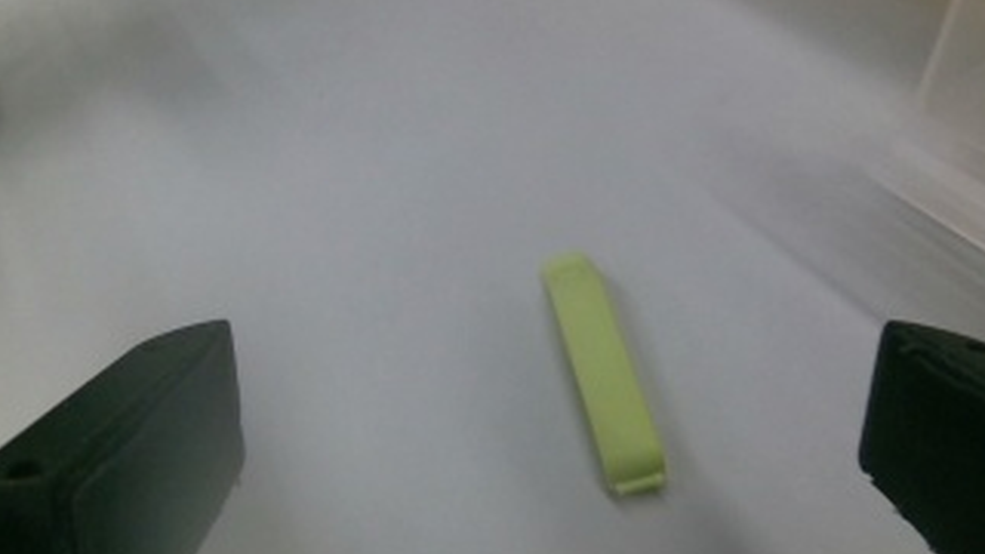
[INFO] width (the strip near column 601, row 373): 1.5 cm
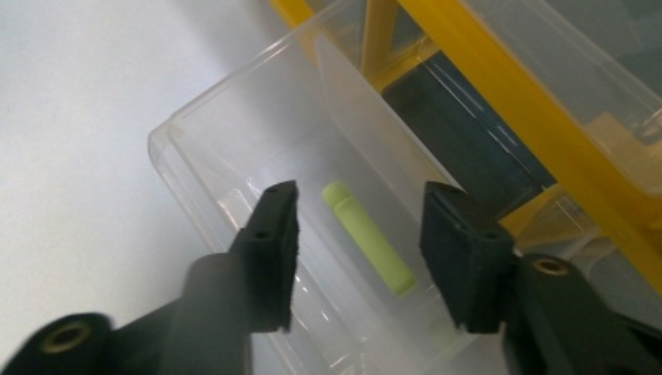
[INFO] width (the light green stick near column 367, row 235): 1.3 cm
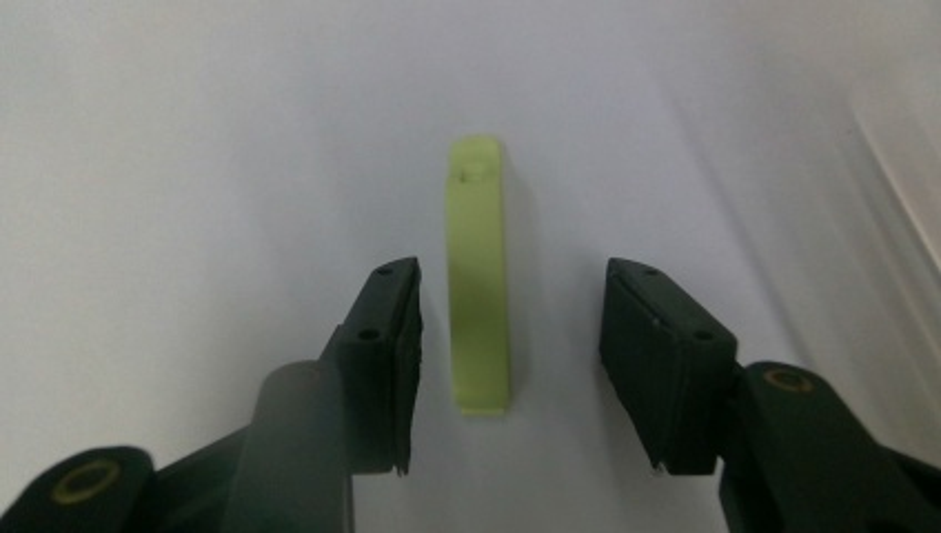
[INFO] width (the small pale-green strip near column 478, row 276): 1.3 cm
